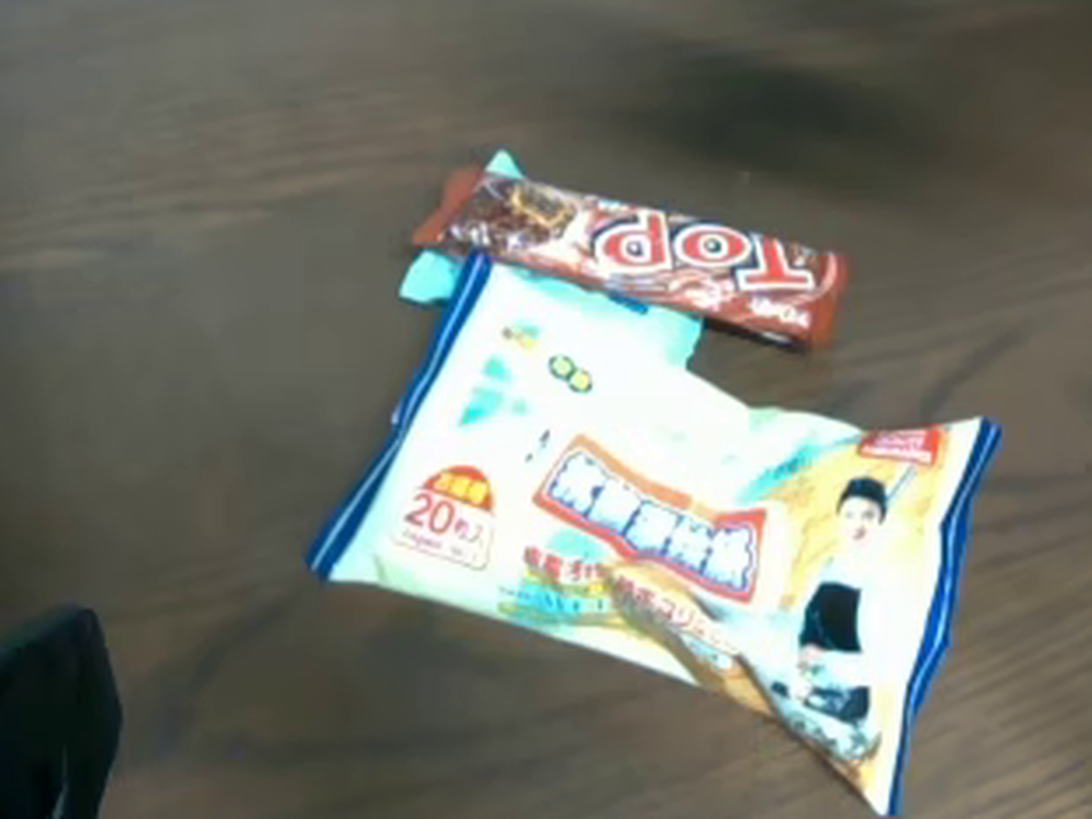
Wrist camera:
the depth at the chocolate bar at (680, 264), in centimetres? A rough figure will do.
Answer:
about 48 centimetres
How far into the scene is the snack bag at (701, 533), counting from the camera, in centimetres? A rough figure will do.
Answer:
about 40 centimetres
